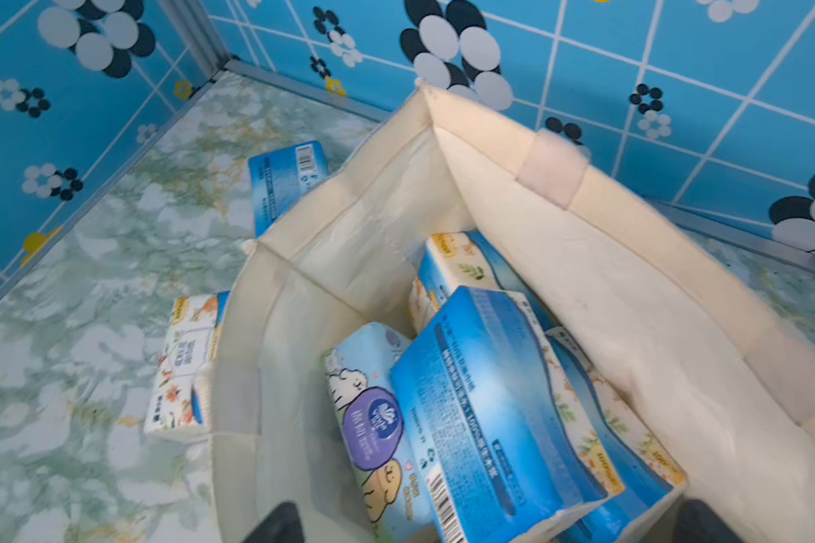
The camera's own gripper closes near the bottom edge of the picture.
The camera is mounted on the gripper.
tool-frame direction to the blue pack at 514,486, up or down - down
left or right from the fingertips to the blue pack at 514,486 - right
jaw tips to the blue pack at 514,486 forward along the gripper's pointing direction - 109 millimetres
